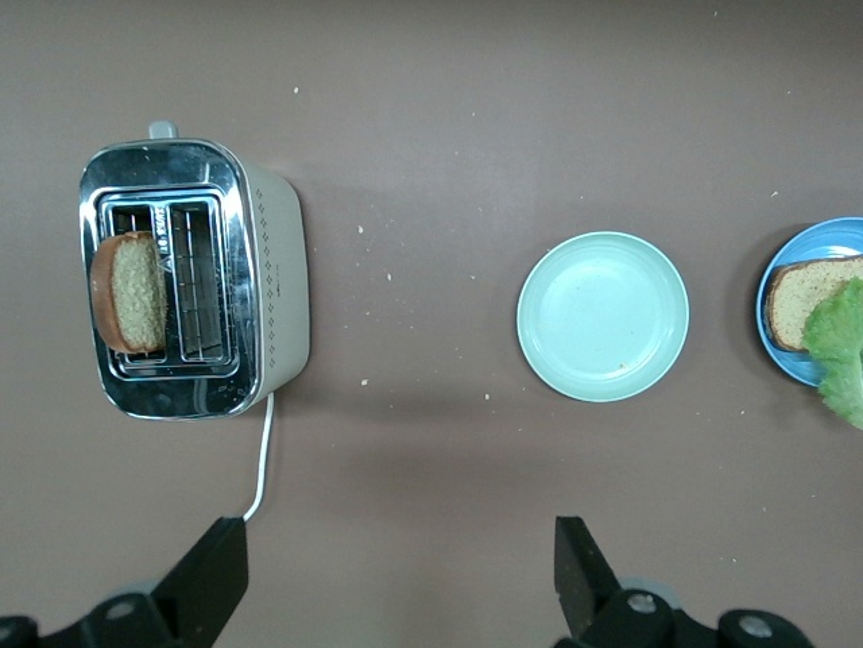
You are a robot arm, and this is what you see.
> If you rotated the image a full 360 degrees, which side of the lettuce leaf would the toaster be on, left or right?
Left.
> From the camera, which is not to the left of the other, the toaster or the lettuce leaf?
The lettuce leaf.
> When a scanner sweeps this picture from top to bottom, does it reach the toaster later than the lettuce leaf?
No.
